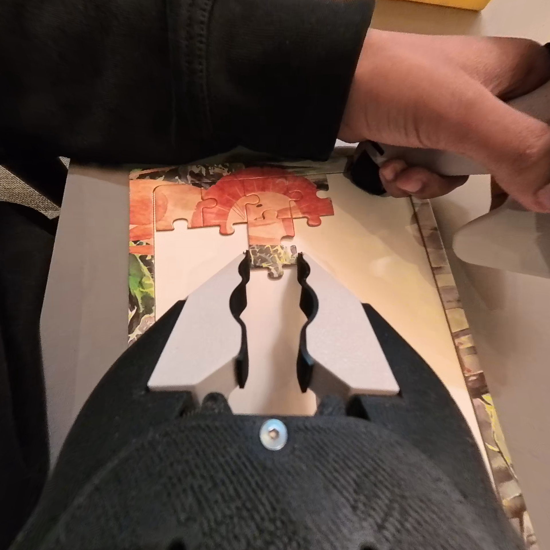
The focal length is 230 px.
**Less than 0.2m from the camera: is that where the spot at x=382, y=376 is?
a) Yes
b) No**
a)

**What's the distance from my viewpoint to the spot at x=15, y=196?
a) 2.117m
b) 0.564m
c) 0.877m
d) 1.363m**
c)

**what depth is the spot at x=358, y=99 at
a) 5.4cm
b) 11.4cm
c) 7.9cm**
b)

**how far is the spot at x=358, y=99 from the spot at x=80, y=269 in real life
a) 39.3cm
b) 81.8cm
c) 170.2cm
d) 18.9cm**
d)

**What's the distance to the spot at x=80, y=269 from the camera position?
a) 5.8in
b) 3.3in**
a)

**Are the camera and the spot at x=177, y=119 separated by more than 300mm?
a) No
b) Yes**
a)

